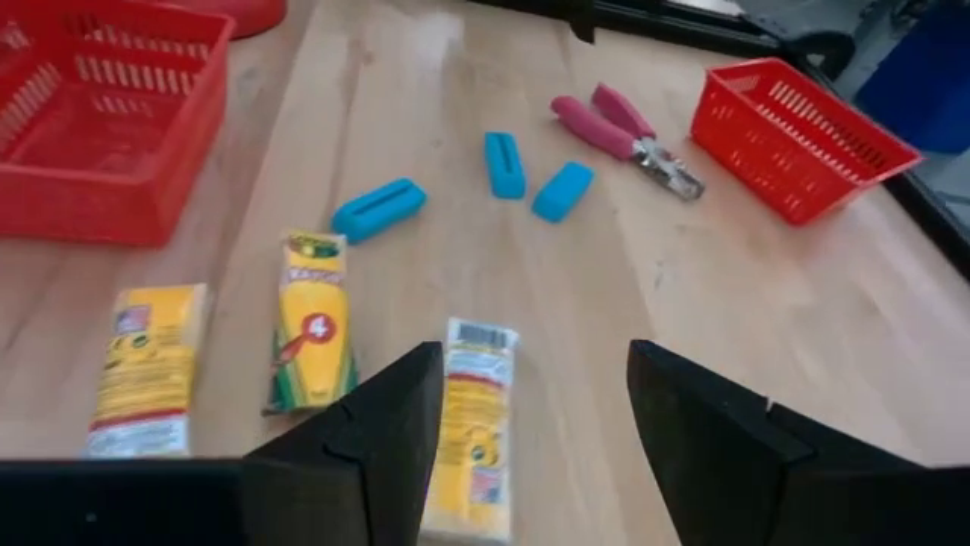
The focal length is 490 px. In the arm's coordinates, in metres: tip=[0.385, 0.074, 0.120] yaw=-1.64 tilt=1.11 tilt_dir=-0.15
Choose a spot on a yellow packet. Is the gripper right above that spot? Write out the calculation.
Yellow packet: pixel (472, 410)
Going straight down, the gripper lands at: (467, 513)
Gap right in the picture ≈ 0.000 m
Gap up in the picture ≈ 0.040 m
Picture right, in the arm's axes = (cos(yaw), sin(yaw)) = (cos(-1.64), sin(-1.64)) = (-0.069, -0.998)
Picture up, in the arm's axes = (-sin(yaw), cos(yaw)) = (0.998, -0.069)
Move = gap right * picture right + gap up * picture up = 0.000 * (-0.069, -0.998) + 0.040 * (0.998, -0.069) = (0.040, -0.003) m
Goal = tip + move = (0.385, 0.074) + (0.040, -0.003) = (0.425, 0.071) m
Length of the move = sqrt(0.040^2 + (-0.003)^2) = 0.040 m
Lined up (within 0.02 m)? 0.040 >= 0.02, so no
